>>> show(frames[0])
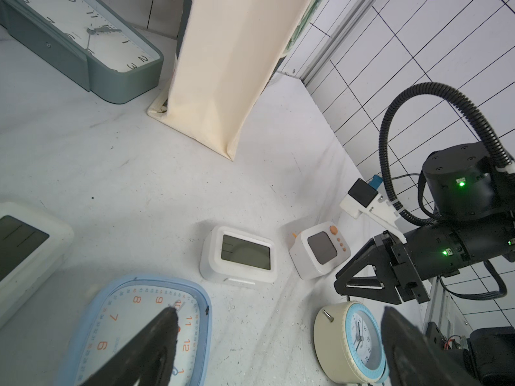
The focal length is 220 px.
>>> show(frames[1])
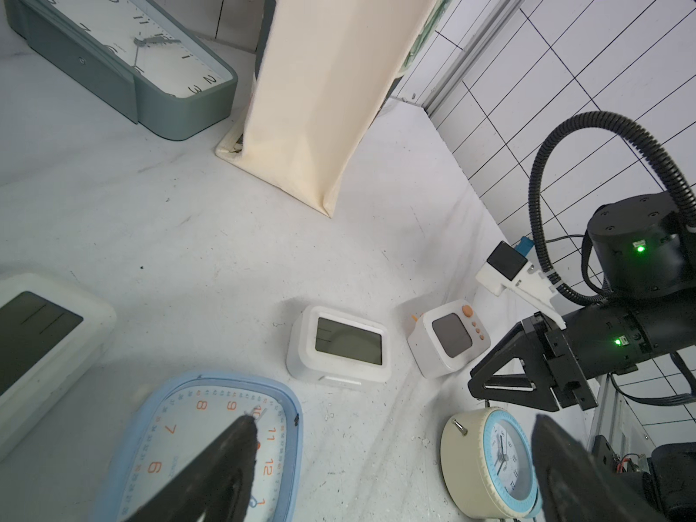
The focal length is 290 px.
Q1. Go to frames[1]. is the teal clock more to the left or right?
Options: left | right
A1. left

